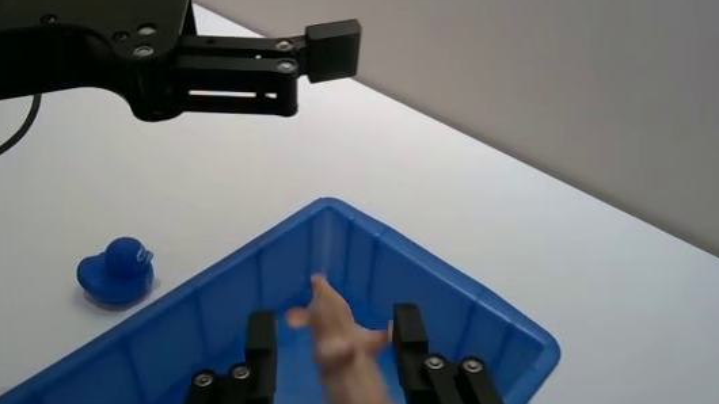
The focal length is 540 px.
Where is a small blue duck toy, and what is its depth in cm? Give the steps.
Position in the image: (114, 267)
Endpoints: (87, 295), (152, 255)
Size in pixels = sqrt((152 - 87)^2 + (295 - 255)^2) = 76 px
True size: about 5.2 cm
Distance = focal length * true size / size in pixels = 540 * 5.2 / 76 = 36.9 cm
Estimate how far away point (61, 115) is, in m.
0.58
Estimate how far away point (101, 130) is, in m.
0.56
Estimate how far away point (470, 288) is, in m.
0.32
